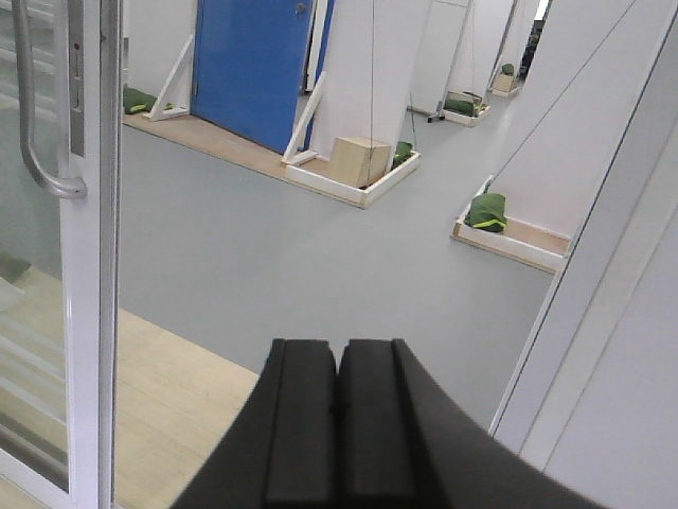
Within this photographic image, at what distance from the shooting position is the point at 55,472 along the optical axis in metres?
1.08

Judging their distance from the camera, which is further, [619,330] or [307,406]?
[619,330]

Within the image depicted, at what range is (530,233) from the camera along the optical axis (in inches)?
117.24

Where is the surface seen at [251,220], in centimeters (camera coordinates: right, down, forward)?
(-42.6, -8.0, 256.8)

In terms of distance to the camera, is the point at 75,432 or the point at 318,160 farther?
the point at 318,160

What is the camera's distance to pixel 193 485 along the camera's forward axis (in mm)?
72

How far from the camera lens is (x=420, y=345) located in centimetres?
192.3

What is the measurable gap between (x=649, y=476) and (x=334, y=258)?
185.3 centimetres

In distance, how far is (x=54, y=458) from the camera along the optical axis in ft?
3.56

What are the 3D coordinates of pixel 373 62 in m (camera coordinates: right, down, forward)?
(0.211, -1.060, 3.204)

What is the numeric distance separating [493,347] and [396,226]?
100.8cm

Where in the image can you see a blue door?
(255, 69)

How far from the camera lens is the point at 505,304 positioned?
231.2 centimetres

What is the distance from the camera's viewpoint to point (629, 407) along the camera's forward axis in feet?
1.81

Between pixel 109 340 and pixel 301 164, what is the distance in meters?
2.55

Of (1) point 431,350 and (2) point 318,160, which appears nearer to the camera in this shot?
(1) point 431,350

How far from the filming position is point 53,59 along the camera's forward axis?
71.0cm

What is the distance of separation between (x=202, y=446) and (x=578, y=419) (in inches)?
39.60

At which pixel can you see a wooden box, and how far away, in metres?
(360, 161), 2.959 metres
